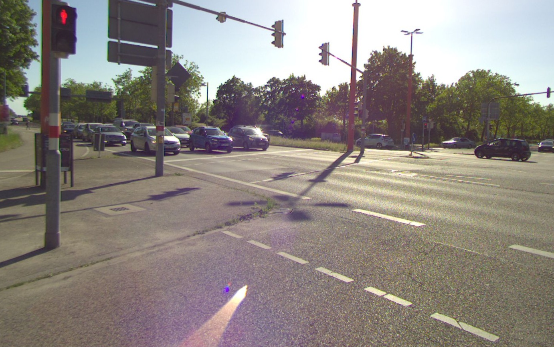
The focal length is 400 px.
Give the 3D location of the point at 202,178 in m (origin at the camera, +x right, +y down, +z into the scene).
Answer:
(-2.26, 0.14, 12.15)

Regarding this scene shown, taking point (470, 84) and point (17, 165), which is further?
point (470, 84)

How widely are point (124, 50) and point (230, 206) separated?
718 centimetres

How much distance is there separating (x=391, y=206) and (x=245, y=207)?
3.10 m

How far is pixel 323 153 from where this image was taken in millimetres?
23892

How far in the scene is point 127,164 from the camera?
14920 mm

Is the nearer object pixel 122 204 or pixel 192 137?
pixel 122 204

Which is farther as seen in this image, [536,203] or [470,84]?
[470,84]

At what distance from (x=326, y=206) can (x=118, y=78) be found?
75806 mm

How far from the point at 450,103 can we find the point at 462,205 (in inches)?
2239

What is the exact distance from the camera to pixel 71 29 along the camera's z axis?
15.1ft

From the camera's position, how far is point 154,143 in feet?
68.1

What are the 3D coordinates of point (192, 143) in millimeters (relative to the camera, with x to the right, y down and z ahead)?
(-5436, -1871, 25577)

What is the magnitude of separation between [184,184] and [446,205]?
6.58 m

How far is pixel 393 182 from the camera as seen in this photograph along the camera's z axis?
39.8ft

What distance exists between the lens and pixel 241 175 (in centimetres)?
1311

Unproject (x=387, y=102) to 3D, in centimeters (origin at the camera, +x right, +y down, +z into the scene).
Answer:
(1572, -972, 5577)

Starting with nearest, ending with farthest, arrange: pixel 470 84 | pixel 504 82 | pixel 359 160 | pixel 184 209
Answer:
pixel 184 209
pixel 359 160
pixel 470 84
pixel 504 82

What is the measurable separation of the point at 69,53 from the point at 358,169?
12.4m

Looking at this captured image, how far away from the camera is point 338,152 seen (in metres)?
26.1

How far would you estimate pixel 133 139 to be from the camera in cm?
2316

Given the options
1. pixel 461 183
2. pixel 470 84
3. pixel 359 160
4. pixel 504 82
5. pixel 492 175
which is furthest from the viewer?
pixel 504 82

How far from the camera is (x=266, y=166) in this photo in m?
15.9
